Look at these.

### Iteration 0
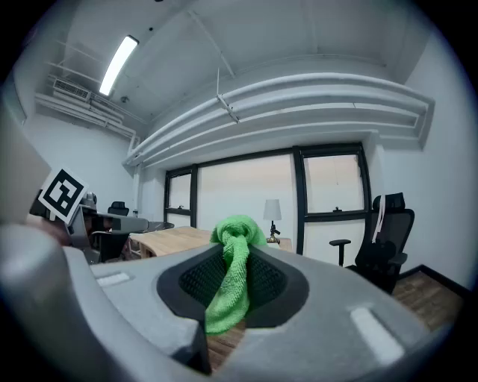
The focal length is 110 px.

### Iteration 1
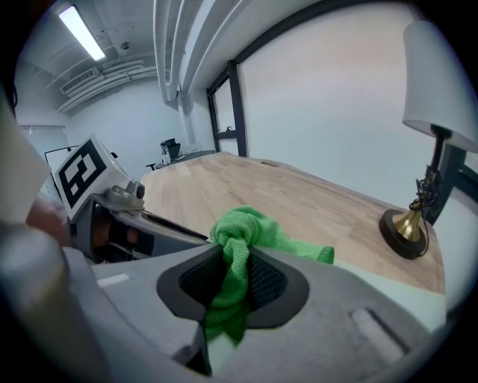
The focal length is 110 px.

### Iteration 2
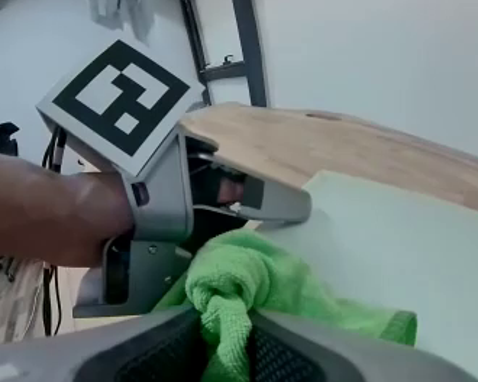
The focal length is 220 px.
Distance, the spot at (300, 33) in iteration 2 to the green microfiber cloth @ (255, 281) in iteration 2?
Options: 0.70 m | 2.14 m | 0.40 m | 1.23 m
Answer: 1.23 m
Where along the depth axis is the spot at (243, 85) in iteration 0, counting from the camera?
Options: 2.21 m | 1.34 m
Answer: 1.34 m

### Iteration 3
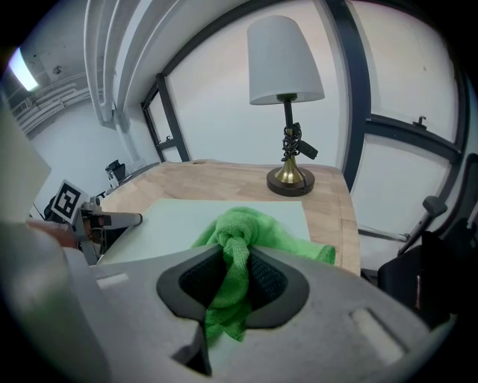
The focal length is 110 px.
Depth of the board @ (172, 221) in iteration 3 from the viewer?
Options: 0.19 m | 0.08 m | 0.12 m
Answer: 0.19 m
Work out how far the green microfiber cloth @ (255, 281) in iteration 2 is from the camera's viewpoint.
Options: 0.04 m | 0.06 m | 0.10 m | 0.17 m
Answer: 0.10 m
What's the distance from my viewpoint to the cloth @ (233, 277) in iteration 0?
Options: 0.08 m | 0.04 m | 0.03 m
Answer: 0.08 m
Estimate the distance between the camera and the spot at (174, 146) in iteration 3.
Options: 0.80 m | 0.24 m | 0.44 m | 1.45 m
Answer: 1.45 m
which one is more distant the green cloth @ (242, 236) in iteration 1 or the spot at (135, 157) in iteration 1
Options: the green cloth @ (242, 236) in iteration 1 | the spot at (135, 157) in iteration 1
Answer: the spot at (135, 157) in iteration 1
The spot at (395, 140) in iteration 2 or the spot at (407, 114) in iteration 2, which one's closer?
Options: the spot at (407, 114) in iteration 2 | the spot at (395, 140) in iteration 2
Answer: the spot at (395, 140) in iteration 2
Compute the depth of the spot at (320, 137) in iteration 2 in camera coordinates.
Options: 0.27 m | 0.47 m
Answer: 0.47 m
